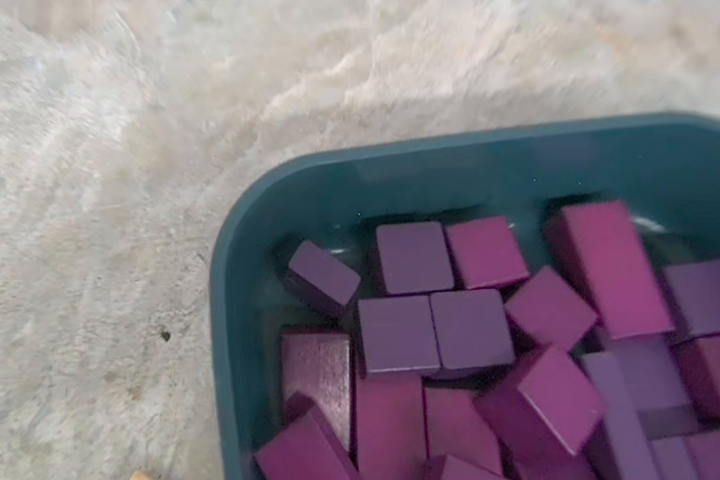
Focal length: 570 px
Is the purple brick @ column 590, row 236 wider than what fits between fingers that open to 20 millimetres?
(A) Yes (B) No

A

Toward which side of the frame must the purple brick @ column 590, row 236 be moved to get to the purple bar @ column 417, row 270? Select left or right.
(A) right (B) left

B

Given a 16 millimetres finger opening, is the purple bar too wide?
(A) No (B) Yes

B

